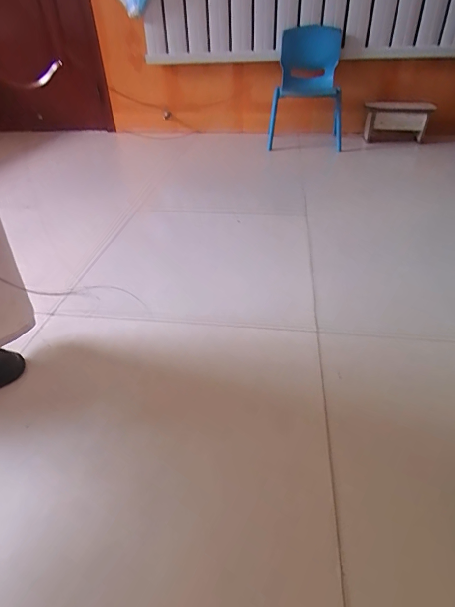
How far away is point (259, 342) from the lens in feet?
2.524

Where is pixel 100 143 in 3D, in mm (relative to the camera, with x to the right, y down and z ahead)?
(-702, -884, 2039)

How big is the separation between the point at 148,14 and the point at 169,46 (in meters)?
0.139

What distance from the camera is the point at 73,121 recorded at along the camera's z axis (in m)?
1.994

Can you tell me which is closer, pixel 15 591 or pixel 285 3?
pixel 15 591

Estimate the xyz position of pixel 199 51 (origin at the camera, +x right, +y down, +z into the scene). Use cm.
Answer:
(-12.8, -114.3, 167.8)

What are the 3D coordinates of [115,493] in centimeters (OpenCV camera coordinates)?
(-16.0, 27.0, 52.4)

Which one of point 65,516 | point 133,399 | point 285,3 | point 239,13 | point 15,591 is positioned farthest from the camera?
point 239,13

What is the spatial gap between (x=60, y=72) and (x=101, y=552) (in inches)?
86.23

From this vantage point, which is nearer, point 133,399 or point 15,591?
point 15,591

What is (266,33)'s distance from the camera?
60.40 inches

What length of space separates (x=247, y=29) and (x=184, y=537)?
1.839 m

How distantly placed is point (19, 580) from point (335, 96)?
5.885 feet

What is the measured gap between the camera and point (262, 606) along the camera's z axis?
1.410 ft

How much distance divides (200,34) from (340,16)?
0.624 metres

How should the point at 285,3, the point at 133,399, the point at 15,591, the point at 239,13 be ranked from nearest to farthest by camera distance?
the point at 15,591 → the point at 133,399 → the point at 285,3 → the point at 239,13

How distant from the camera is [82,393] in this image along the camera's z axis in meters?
0.671

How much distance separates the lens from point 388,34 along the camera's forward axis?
4.457 ft

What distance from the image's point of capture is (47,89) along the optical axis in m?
1.937

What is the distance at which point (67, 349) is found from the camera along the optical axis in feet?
2.459

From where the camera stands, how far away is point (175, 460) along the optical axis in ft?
1.865

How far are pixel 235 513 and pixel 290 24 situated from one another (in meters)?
1.665

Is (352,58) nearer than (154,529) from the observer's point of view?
No
